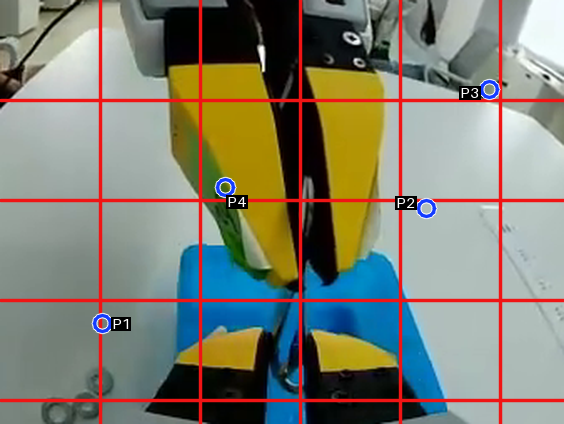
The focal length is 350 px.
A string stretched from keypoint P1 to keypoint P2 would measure 0.319 m.
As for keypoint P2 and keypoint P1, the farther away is keypoint P2.
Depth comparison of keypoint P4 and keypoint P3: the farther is keypoint P3.
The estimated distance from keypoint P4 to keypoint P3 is 3.929 m.
